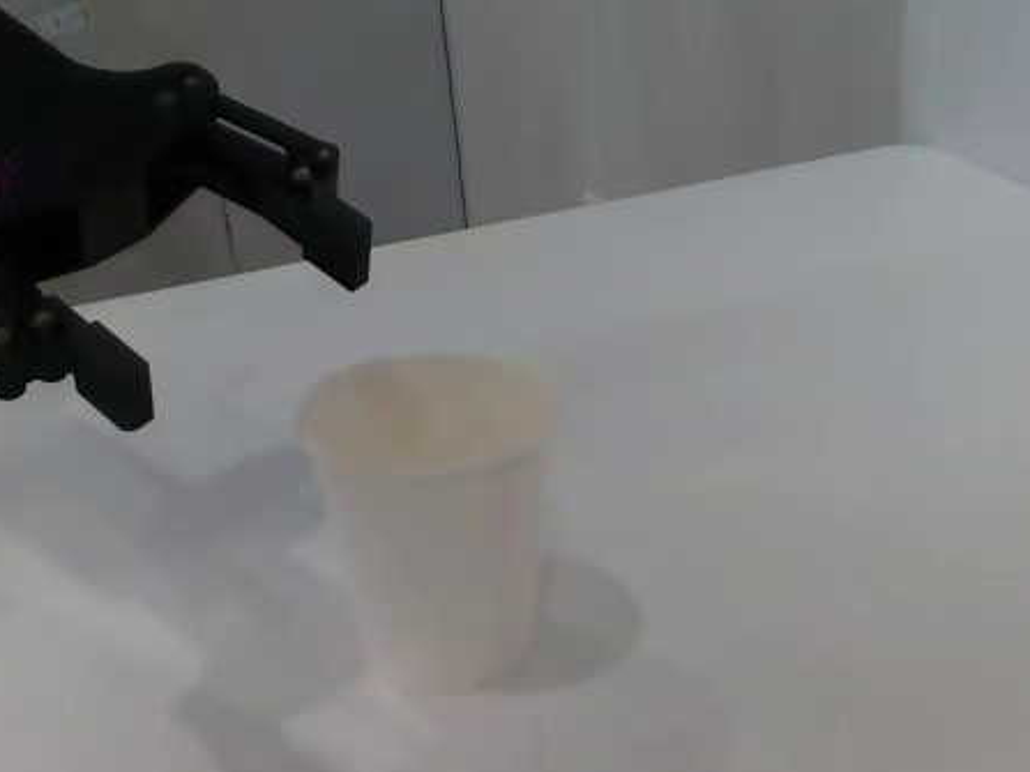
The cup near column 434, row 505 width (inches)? About 2.4 inches across.
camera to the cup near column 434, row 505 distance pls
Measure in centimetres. About 37.5 centimetres from the camera.
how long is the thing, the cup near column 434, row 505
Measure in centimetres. I'd put the cup near column 434, row 505 at 9.9 centimetres.
